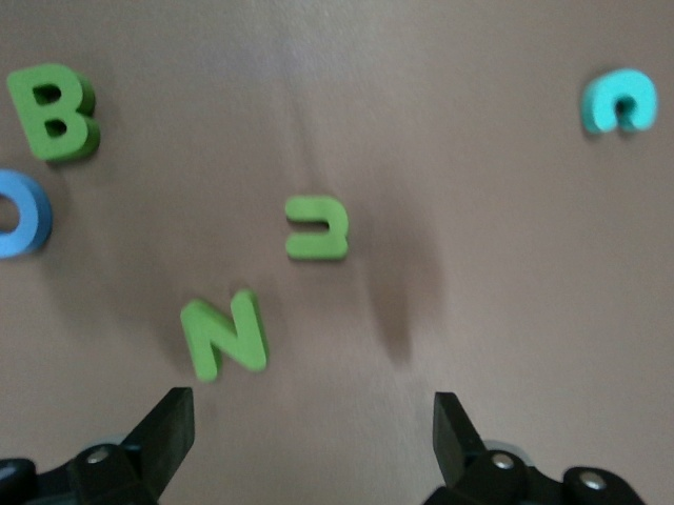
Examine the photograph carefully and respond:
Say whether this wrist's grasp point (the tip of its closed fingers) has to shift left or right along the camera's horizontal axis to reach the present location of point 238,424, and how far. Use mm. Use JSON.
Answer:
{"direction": "left", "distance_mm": 34}

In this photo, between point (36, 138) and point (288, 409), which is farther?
point (288, 409)

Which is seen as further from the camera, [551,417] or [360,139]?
[551,417]

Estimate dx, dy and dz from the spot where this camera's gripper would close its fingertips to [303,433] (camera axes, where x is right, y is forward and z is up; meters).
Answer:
(-0.006, 0.014, -0.016)

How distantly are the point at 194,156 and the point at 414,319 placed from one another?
0.363 ft

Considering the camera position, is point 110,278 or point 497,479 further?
point 110,278

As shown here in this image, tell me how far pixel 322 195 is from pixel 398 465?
125mm

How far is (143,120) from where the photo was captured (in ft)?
0.511

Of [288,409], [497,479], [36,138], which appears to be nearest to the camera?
[497,479]

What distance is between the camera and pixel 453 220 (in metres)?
0.166

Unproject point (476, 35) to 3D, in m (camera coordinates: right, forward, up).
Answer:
(0.052, 0.155, 0.085)

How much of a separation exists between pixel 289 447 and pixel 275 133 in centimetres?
13.4

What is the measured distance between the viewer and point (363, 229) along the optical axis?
16.6cm

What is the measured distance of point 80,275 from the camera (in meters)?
0.164

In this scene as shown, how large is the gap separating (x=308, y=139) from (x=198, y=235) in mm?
58

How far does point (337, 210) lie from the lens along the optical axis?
0.158 metres

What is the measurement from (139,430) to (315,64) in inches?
5.45

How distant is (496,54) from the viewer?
0.157 meters

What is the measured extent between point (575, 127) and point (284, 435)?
0.177 meters

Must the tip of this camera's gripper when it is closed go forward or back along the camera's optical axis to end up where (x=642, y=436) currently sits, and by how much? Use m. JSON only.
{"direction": "forward", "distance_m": 0.021}

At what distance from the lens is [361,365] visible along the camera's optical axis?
17.5 cm

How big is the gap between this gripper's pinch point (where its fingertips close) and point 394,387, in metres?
0.036

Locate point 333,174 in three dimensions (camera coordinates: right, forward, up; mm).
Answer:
(-3, 162, 33)

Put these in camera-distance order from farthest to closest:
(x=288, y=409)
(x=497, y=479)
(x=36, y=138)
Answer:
(x=288, y=409) > (x=36, y=138) > (x=497, y=479)

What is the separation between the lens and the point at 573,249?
0.170 m

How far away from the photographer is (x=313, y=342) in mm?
172

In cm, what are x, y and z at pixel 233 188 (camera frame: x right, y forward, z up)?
(-4.2, 16.1, 2.7)
